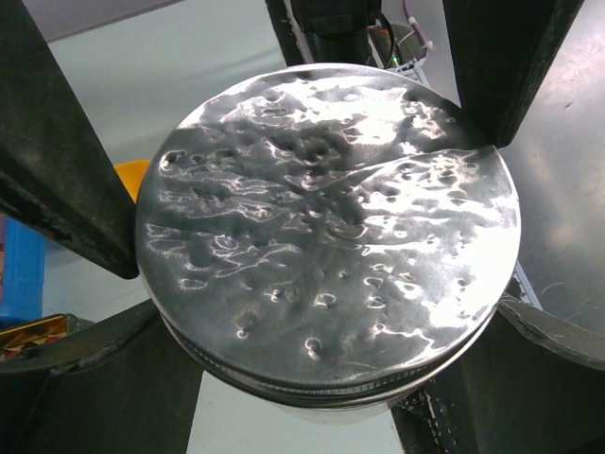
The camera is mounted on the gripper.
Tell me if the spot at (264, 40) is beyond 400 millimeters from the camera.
yes
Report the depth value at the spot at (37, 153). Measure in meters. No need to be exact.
~0.07 meters
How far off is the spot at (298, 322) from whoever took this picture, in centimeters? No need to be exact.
~8 centimeters
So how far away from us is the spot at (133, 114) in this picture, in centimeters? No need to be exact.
~55 centimeters
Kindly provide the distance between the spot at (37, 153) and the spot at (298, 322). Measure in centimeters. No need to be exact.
~5 centimeters
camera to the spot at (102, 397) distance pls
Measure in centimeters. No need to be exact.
~8 centimeters
